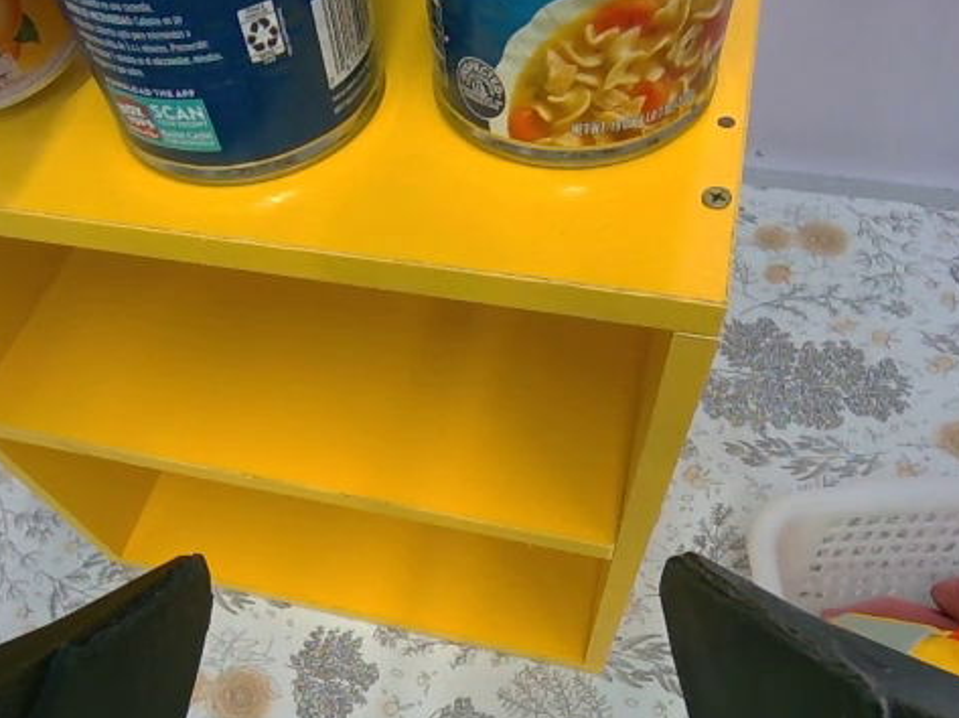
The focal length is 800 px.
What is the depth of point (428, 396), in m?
0.378
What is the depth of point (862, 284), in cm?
62.8
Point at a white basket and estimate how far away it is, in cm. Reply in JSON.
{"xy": [842, 544], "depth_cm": 45.0}
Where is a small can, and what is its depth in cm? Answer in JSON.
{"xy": [562, 67], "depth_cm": 19.6}
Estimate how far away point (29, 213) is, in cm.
23.5
